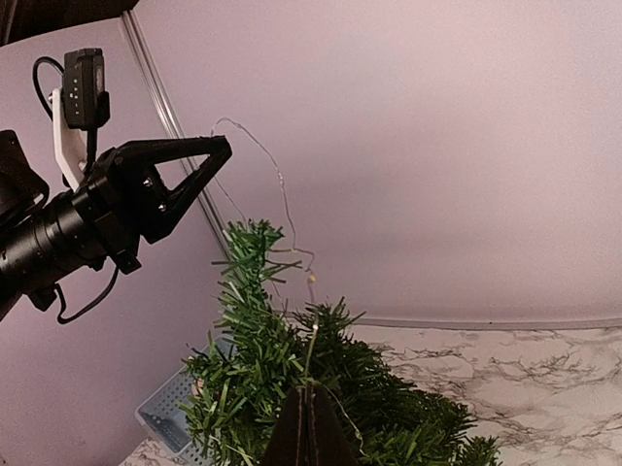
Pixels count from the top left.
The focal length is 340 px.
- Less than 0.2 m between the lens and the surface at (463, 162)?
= No
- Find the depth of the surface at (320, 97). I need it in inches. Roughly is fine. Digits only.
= 23
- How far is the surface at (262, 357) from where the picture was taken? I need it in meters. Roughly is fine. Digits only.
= 0.14
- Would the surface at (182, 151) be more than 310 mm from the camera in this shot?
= No
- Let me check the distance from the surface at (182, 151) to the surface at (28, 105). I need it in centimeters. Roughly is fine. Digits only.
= 65
